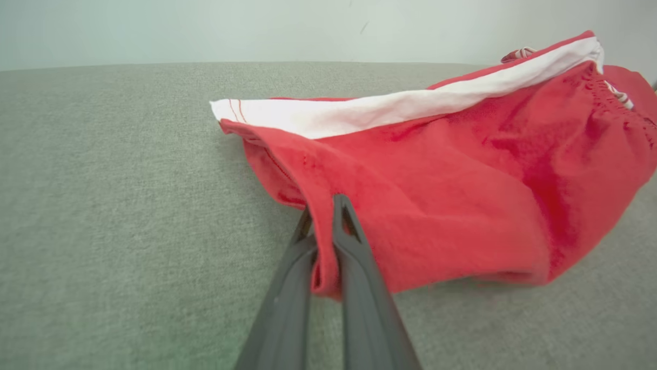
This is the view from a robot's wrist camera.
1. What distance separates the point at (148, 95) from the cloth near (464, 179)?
They're about 0.228 meters apart.
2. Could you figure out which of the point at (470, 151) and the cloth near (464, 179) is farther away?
The point at (470, 151), by depth.
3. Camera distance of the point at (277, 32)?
Maybe 0.401 meters.
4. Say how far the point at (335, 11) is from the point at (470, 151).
Best guess: 0.367 meters.
